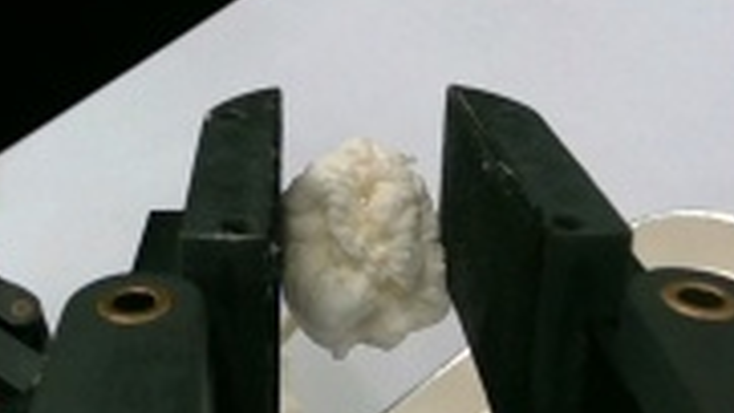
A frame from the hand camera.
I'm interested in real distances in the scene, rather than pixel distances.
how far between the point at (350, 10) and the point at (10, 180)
Just about 0.213 m.
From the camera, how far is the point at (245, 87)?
Approximately 0.454 m.
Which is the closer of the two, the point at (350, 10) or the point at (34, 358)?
I'd say the point at (34, 358).
